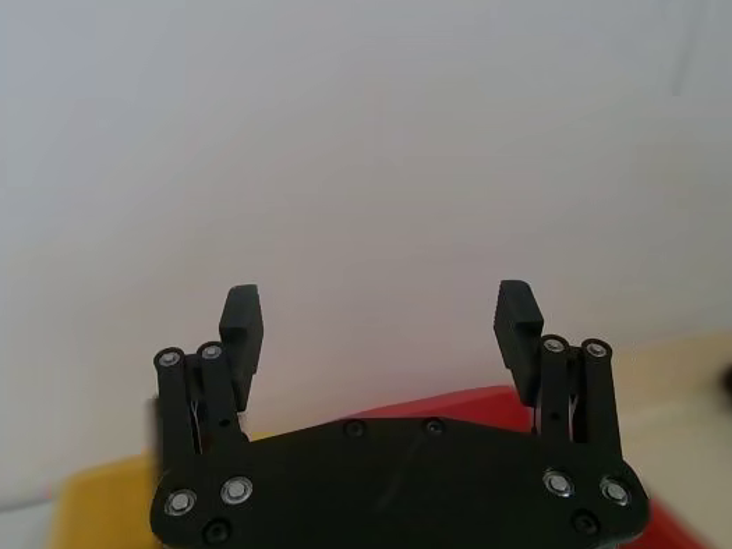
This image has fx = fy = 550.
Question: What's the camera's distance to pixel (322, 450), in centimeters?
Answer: 12cm

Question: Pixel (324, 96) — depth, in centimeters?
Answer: 40cm

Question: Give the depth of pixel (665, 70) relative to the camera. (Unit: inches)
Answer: 20in

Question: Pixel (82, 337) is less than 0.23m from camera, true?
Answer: no

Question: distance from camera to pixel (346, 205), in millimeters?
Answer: 433mm

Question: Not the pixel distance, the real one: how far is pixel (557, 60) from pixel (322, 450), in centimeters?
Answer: 45cm

